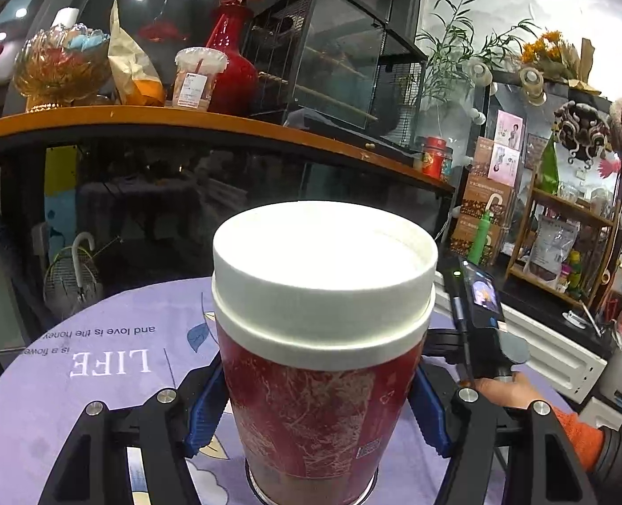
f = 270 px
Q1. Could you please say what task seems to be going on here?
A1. A gripper is grasping a paper cup on a round table.

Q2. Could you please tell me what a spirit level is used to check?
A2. Whether a surface is level or plumb

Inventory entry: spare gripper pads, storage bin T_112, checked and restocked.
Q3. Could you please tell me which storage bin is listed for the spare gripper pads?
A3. The spare gripper pads are listed in storage bin T_112.

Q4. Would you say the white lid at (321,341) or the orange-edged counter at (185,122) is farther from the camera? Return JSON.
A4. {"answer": "orange-edged counter"}

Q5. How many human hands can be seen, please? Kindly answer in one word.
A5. One

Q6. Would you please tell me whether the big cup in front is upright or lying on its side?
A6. Standing upright

